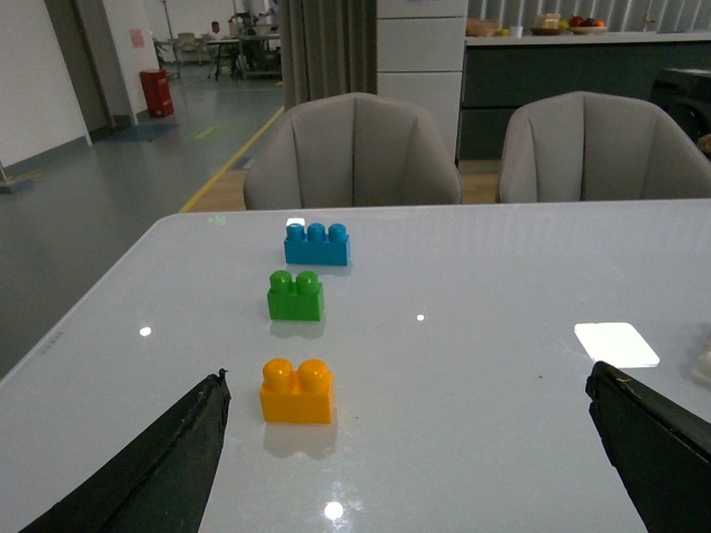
Compared with the surface at x=145, y=463, the surface at x=517, y=326 is farther from the lens by 46.4 centimeters.
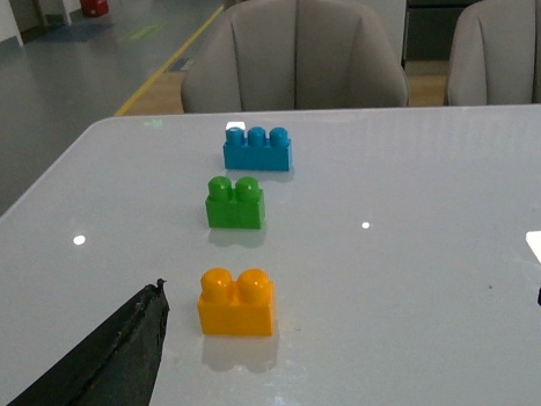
Compared with the surface at x=495, y=405, the surface at x=403, y=121 is farther from the lens by 46.8 centimeters.
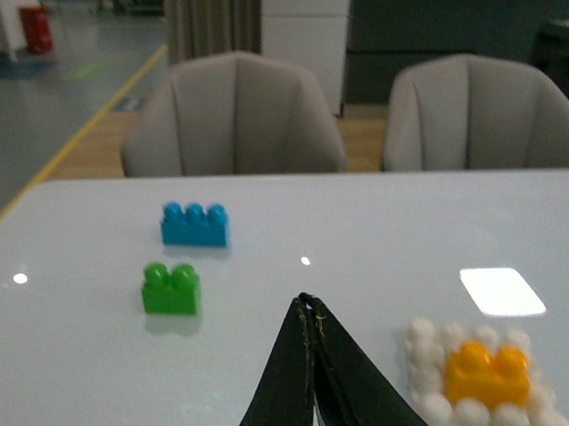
Compared with the surface at x=119, y=361, the surface at x=181, y=82 is farther from the lens by 52.9 centimeters.
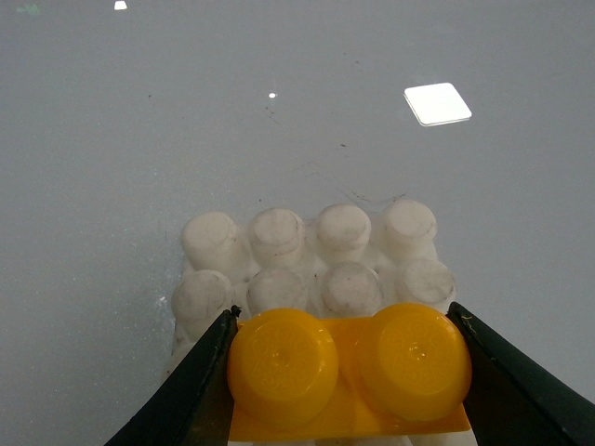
Compared with the surface at x=520, y=386, the surface at x=477, y=180 is farther from the lens by 15.3 centimeters.
